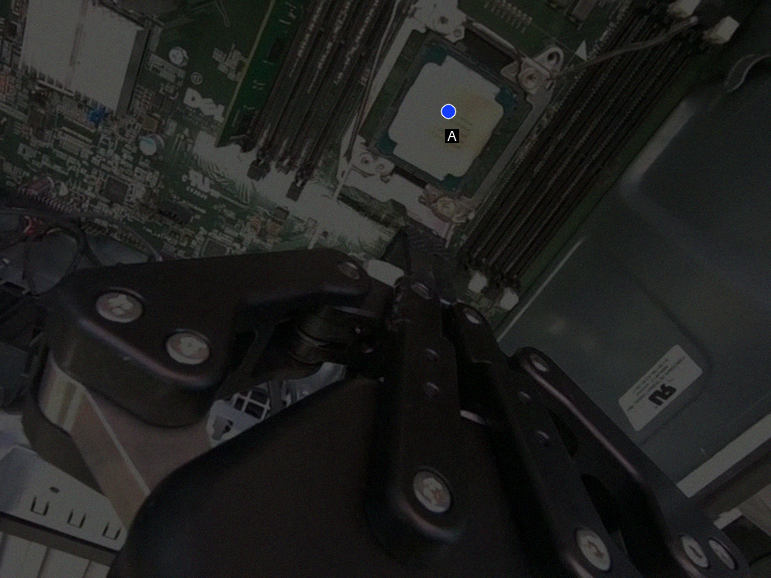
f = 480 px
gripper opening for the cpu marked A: 44 mm.
